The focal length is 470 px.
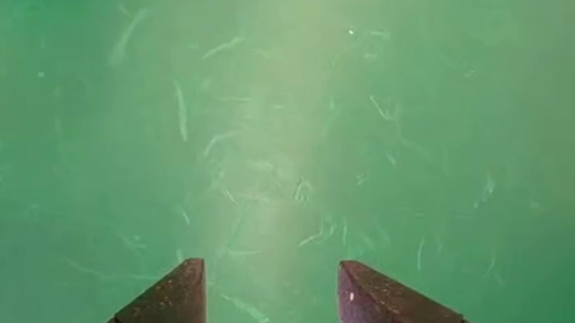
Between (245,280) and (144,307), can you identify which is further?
(245,280)

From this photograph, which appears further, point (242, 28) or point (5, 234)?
point (242, 28)

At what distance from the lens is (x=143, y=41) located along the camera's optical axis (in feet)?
0.968

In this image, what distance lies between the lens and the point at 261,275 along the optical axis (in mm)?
289

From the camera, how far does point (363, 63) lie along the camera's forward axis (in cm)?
33.1

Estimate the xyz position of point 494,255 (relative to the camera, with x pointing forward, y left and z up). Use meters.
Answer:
(0.332, -0.138, -0.064)

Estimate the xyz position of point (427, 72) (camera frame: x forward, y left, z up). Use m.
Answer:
(0.342, -0.094, 0.061)

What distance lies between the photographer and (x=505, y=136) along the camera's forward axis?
0.349 metres

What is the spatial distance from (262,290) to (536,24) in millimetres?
276

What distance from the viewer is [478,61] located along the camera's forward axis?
0.354 m

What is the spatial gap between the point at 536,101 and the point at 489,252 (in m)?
0.115

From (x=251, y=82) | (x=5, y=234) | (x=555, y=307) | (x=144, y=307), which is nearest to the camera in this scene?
(x=144, y=307)

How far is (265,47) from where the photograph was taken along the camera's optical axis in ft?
1.034

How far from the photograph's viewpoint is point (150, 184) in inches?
11.07

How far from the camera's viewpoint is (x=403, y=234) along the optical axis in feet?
1.043

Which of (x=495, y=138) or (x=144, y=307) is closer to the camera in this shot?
(x=144, y=307)

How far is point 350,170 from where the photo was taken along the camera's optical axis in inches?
12.43

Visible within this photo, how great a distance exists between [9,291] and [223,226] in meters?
0.131

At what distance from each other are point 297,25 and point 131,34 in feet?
0.356

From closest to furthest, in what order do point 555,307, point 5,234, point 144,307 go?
point 144,307, point 5,234, point 555,307

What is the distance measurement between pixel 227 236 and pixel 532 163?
22.0 centimetres

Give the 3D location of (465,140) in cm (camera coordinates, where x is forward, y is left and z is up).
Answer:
(34.1, -12.0, 1.4)

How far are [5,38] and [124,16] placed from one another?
0.240 feet
